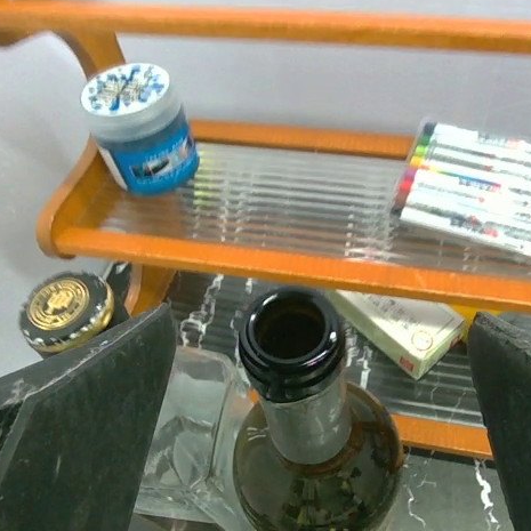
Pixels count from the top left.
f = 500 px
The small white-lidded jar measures 6cm across.
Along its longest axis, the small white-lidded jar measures 9cm.
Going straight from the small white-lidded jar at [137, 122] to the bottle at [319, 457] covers 24cm.
